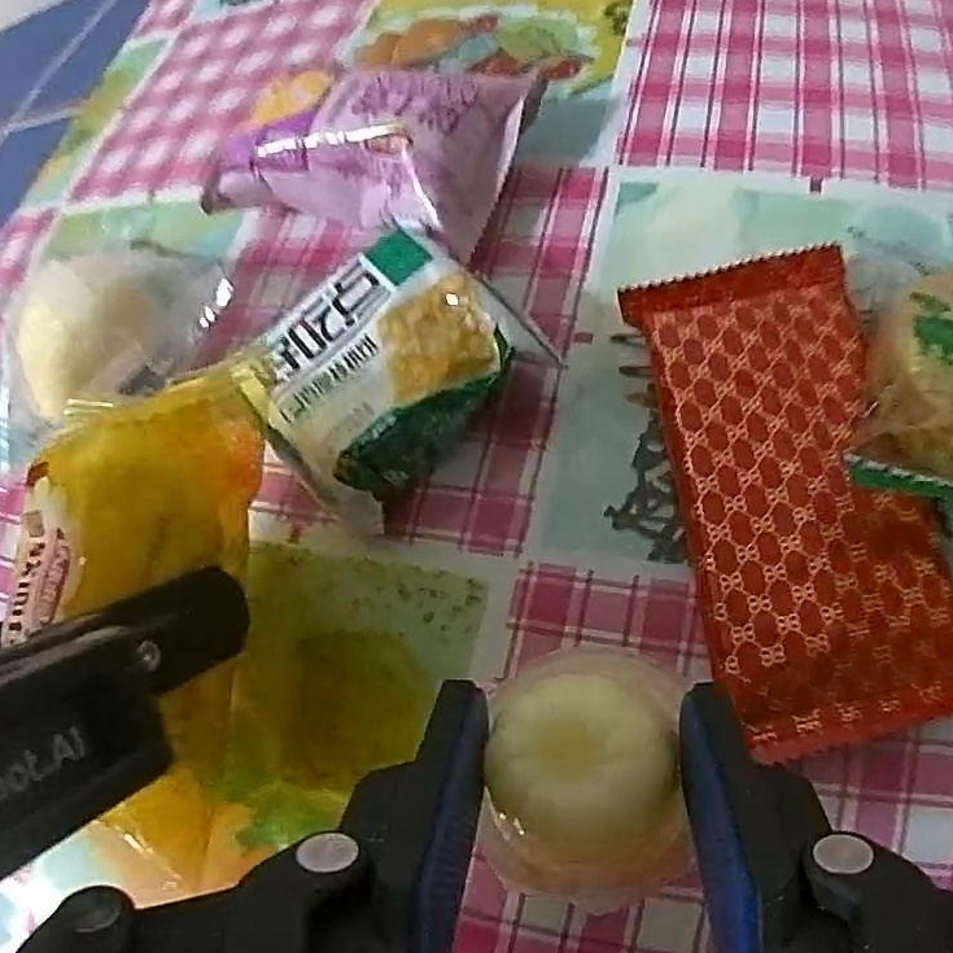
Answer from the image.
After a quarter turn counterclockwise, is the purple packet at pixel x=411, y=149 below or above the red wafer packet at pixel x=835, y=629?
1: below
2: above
1
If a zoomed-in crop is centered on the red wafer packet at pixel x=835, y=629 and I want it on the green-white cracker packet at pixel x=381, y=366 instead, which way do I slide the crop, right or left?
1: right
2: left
2
